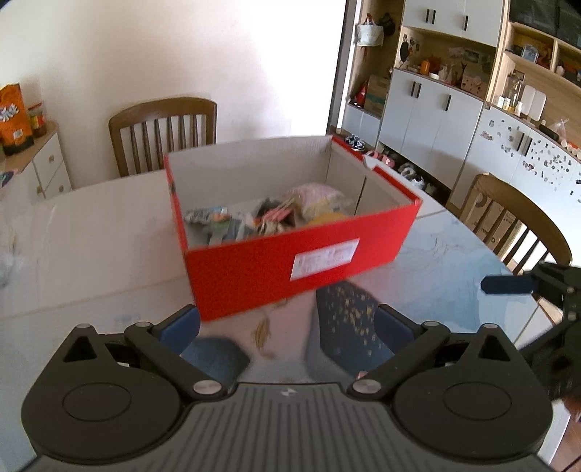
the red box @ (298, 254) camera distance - 259 millimetres
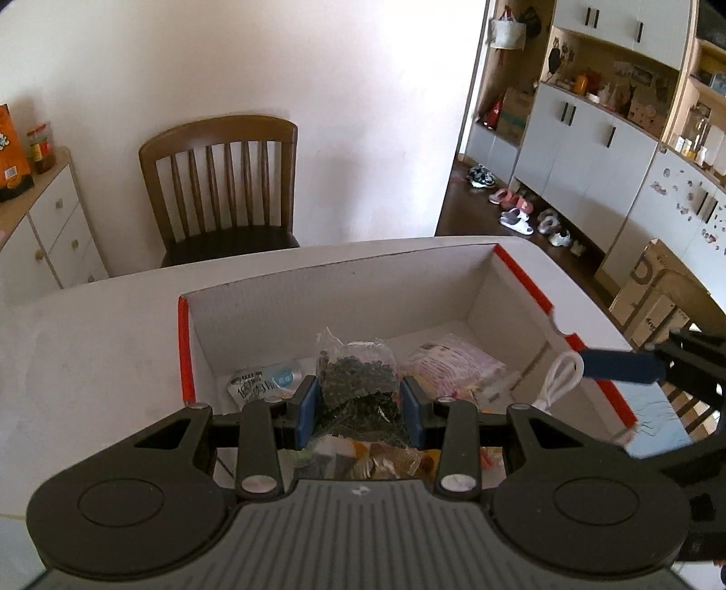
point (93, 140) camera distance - 660 millimetres
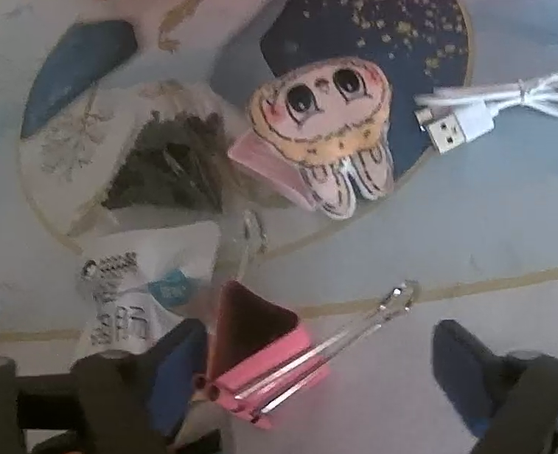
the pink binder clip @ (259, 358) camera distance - 137 millimetres
